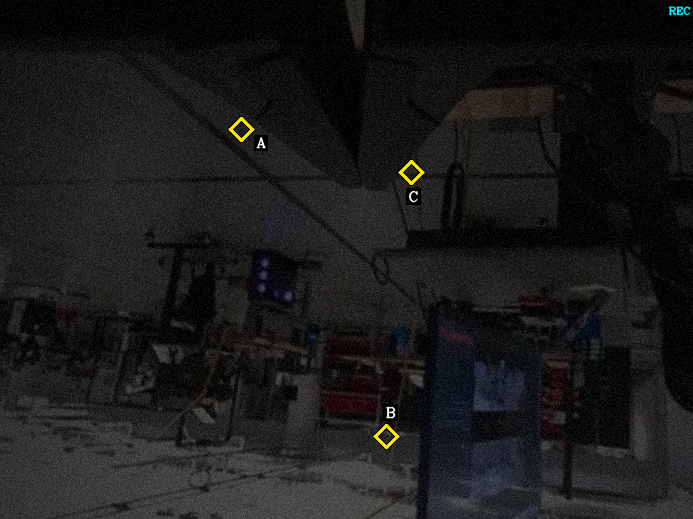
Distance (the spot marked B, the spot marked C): 3.18 m
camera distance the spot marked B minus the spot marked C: 2.28 m
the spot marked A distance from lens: 2.84 m
